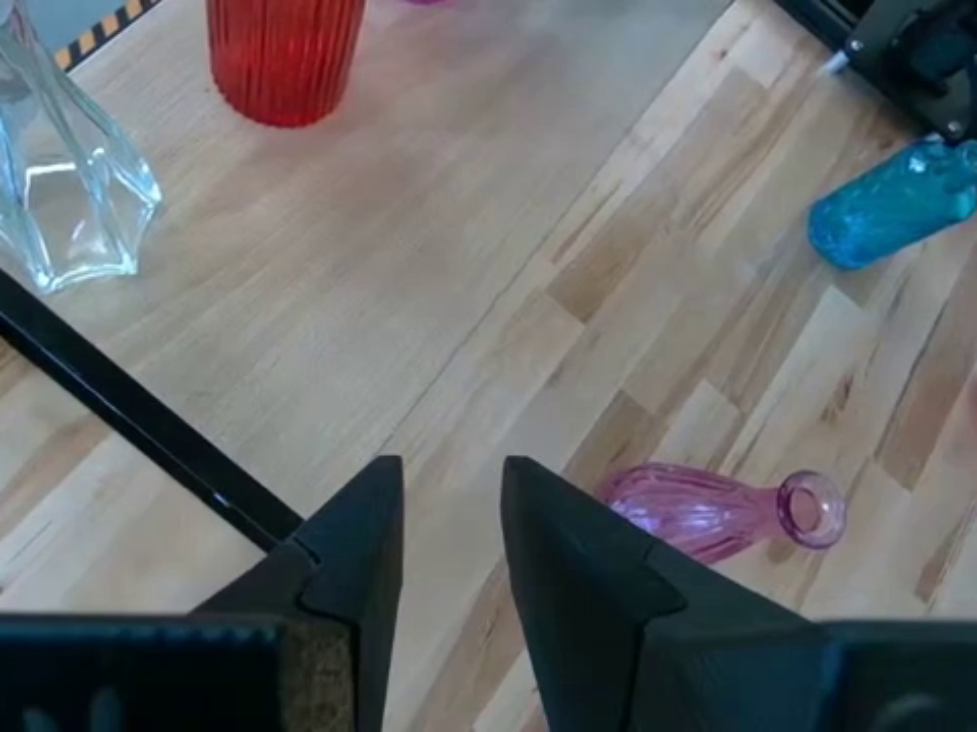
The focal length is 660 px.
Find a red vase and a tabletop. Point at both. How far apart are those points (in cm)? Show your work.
Red vase: at (288, 49), depth ≈ 24.5 cm
Tabletop: at (886, 387), depth ≈ 49.8 cm
Gap across the image ≈ 43.3 cm
Depth gap = 49.8 - 24.5 = 25.3 cm
Straight-line distance = sqrt(gap across the image^2 + depth gap^2) = sqrt(43.3^2 + 25.3^2) = 50.1 cm
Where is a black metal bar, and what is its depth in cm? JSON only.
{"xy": [51, 348], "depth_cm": 21.1}
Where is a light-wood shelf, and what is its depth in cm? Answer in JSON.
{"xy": [418, 265], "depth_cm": 28.0}
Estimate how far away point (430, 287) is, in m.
0.279
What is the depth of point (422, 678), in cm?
37.7
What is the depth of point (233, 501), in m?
0.208
